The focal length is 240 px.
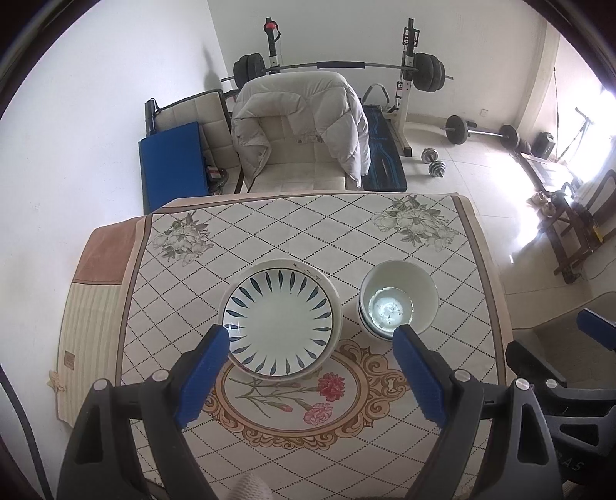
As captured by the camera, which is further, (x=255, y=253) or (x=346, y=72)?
(x=346, y=72)

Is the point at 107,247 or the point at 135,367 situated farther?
the point at 107,247

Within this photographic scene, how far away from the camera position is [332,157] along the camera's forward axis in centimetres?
93.3

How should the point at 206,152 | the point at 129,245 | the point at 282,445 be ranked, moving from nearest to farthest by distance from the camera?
the point at 282,445
the point at 129,245
the point at 206,152

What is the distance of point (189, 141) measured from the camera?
0.847 meters

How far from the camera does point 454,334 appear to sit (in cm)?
35.5

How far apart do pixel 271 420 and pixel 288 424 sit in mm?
30

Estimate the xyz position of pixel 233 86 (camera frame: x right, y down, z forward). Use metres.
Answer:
(-0.697, -1.595, 1.633)

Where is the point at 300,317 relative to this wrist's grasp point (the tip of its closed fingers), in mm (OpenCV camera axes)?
(-14, 57, 247)

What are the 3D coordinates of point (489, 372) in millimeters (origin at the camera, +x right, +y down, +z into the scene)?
(335, 207, 308)

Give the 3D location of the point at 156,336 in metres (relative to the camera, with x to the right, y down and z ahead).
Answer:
(-0.322, 0.157, 0.401)

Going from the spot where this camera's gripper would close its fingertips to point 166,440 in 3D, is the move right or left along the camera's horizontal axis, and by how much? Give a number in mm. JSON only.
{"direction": "left", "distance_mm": 41}

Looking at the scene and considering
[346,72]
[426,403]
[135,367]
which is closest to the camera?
[426,403]

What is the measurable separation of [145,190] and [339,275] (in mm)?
996

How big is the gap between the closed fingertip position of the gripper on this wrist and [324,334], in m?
0.233

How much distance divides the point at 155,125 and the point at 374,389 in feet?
4.286

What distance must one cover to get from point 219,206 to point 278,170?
547 millimetres

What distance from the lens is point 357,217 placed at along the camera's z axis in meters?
0.486

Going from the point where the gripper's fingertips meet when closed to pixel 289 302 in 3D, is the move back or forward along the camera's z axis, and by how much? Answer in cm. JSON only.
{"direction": "forward", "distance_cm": 26.1}

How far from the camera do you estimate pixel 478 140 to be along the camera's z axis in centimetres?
175.0

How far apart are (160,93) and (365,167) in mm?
1189

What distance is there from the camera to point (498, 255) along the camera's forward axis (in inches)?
45.90

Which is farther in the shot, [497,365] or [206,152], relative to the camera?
[206,152]

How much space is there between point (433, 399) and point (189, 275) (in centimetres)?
49.8

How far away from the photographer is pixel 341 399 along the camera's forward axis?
12.98 inches

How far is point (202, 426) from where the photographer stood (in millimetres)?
315

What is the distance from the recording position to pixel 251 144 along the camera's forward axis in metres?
0.893
